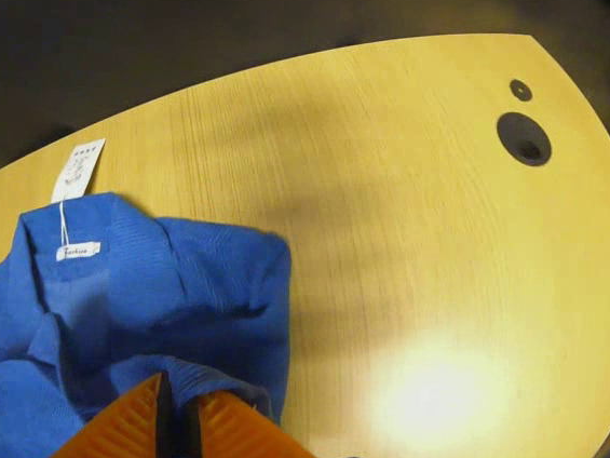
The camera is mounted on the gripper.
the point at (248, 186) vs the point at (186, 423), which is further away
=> point at (248, 186)
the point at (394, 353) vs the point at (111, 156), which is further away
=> point at (111, 156)
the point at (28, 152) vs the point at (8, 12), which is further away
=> point at (28, 152)
